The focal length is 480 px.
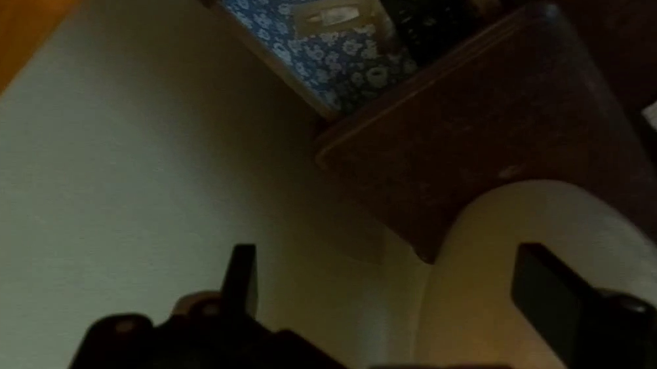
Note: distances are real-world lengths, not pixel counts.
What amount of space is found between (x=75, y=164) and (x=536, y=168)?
42.8 centimetres

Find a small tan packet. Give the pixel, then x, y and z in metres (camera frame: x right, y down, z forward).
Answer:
(334,16), at (0.005, -0.157, 0.458)

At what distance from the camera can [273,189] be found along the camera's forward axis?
637 mm

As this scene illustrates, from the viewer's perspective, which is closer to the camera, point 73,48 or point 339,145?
point 339,145

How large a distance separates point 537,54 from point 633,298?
30.3 centimetres

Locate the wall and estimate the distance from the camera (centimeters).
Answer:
(39, 245), 39.3 centimeters

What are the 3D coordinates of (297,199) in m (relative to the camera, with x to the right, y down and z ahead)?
(-0.044, 0.021, 0.665)

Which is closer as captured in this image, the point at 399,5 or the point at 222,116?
the point at 399,5

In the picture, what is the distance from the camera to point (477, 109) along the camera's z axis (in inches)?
16.28

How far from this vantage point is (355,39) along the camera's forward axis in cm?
46.9

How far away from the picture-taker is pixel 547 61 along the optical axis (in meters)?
0.39

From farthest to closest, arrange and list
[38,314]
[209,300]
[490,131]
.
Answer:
1. [490,131]
2. [38,314]
3. [209,300]

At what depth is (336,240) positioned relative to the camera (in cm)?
69.1

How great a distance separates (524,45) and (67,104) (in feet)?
1.36

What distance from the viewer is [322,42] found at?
1.559 ft

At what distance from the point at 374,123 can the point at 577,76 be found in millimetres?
162

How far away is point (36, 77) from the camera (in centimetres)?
45.1

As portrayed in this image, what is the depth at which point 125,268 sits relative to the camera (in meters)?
0.44

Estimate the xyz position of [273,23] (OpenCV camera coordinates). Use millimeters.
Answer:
(-53, -153, 463)
